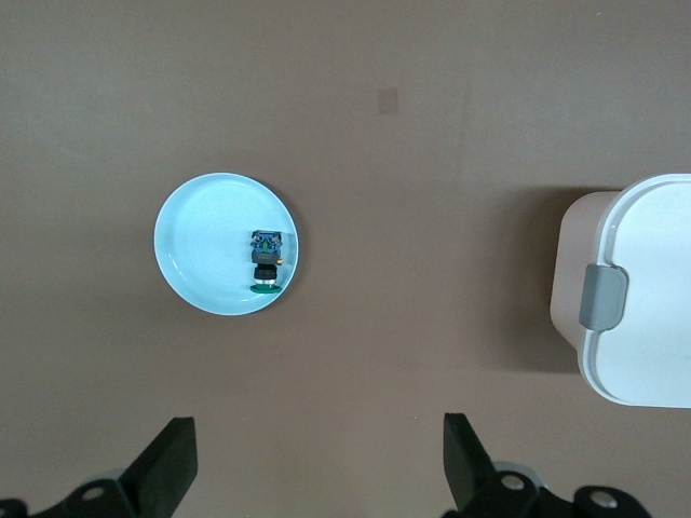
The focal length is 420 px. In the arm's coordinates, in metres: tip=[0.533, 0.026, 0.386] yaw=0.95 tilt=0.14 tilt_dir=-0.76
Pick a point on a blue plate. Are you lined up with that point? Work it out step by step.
Blue plate: pixel (207, 220)
Going straight down, the gripper lands at: (346, 241)
Error right in the picture ≈ -0.180 m
Error up in the picture ≈ 0.033 m
Picture right, in the arm's axes = (cos(yaw), sin(yaw)) = (cos(0.95), sin(0.95)) = (0.582, 0.813)
Picture up, in the arm's axes = (-sin(yaw), cos(yaw)) = (-0.813, 0.582)
Move = error right × picture right + error up × picture up = -0.180 × (0.582, 0.813) + 0.033 × (-0.813, 0.582) = (-0.132, -0.127) m
Goal = tip + move = (0.533, 0.026) + (-0.132, -0.127) = (0.401, -0.101) m
Distance to move = √((-0.132)² + (-0.127)²) = 0.183 m
Lined up (within 0.02 m)? 0.183 ≥ 0.02, so no
